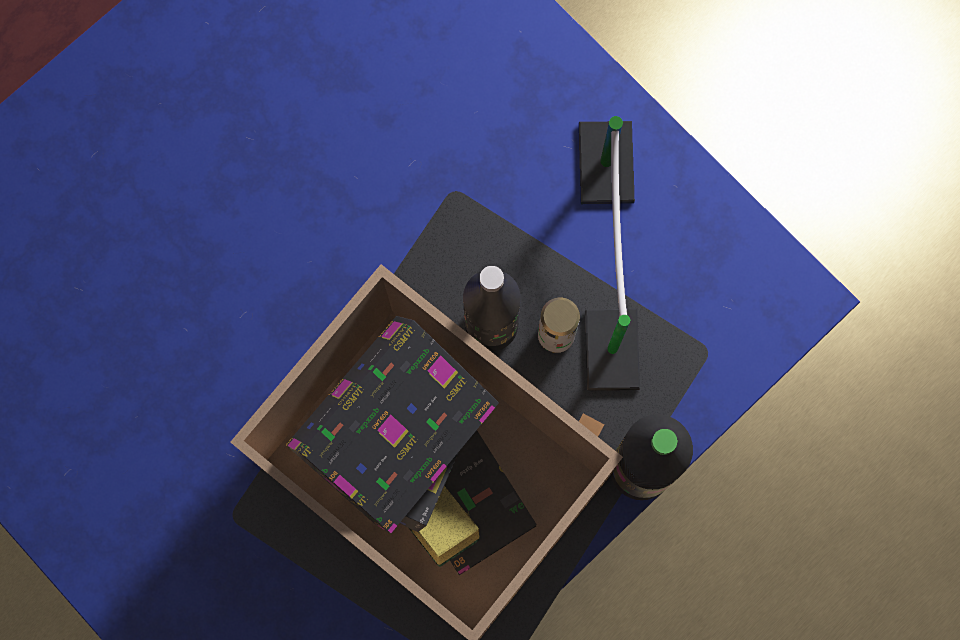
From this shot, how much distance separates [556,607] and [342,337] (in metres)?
1.069

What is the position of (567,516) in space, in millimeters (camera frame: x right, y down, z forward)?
(110, 248, 2007)

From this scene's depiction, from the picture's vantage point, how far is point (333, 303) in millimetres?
2290

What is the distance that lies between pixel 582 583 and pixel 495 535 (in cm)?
85.5

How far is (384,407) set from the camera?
198.8 cm

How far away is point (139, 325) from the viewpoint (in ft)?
7.496

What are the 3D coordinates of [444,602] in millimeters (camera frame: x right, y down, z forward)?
(-49, 390, 2200)

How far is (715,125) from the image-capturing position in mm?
3181

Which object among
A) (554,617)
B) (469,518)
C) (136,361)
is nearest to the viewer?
(469,518)

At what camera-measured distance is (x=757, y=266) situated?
2296 millimetres

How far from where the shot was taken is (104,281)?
90.48 inches

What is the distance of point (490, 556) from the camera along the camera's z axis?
2.213m

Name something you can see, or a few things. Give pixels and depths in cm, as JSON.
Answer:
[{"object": "box", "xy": [393, 423], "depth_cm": 199.5}, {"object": "can", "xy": [558, 324], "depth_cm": 214.4}]

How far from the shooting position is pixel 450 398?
202.3cm

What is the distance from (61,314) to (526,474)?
2.315 ft

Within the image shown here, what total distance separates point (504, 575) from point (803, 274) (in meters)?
0.608

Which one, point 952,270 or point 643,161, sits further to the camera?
point 952,270

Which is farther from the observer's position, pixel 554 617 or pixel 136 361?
pixel 554 617
